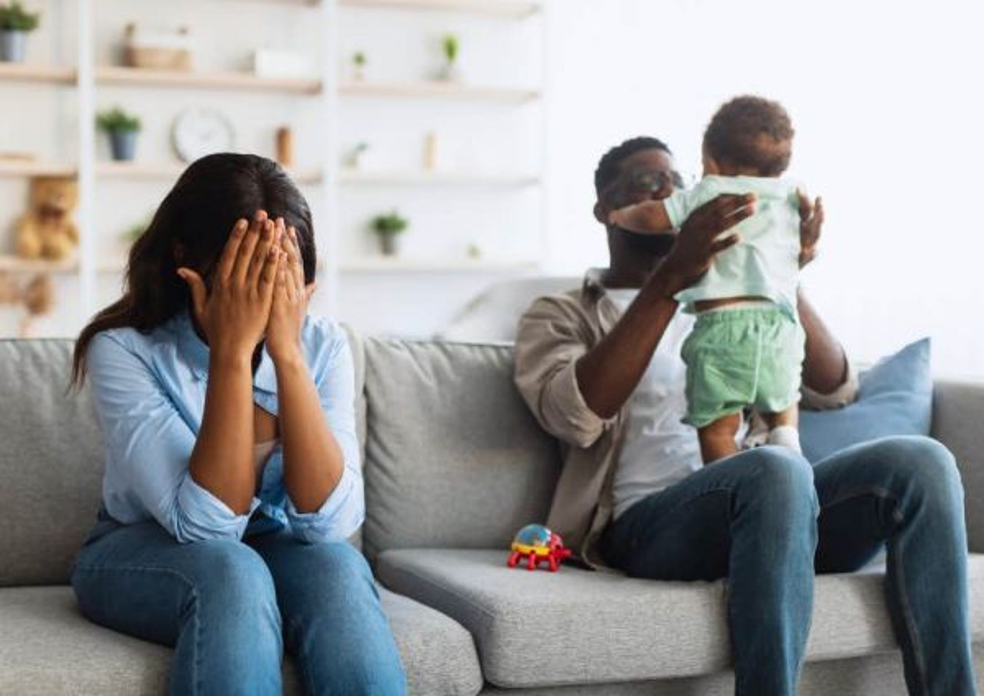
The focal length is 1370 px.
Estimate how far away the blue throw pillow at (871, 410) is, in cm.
255.1
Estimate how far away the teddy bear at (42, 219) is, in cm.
542.6
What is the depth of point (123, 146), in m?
5.531
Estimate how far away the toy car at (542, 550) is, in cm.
223.2
